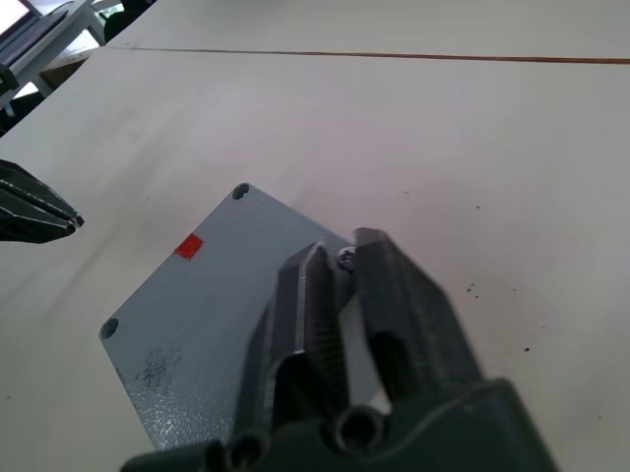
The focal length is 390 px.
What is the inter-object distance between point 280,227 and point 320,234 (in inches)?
0.50

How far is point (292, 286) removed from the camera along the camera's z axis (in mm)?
82

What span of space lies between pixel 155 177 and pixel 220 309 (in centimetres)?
17.4

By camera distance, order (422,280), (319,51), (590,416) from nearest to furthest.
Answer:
(422,280)
(590,416)
(319,51)

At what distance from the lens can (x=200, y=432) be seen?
0.097 metres

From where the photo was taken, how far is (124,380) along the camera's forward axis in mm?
114

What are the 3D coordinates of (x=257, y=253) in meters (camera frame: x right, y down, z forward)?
(-0.018, 0.006, 0.115)

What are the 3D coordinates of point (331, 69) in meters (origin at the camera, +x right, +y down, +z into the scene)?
(0.010, -0.112, 0.263)

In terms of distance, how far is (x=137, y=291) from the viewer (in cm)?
13.3

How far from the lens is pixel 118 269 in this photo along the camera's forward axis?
0.224m

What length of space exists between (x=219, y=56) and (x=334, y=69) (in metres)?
0.118

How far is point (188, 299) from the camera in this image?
12.1 centimetres

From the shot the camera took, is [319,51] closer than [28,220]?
No

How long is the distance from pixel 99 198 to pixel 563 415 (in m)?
0.286

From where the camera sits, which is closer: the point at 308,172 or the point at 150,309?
the point at 150,309

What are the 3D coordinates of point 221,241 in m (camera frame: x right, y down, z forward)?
(-0.030, 0.002, 0.125)

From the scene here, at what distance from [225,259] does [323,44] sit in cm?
22.9

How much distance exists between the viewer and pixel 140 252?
8.85 inches

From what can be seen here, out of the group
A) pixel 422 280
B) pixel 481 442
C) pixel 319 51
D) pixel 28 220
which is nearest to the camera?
pixel 481 442

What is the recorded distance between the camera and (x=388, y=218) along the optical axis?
0.170 meters

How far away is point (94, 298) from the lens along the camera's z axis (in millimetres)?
216

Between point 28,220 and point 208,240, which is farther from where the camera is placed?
point 28,220

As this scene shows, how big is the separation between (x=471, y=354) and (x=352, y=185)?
12.9 centimetres
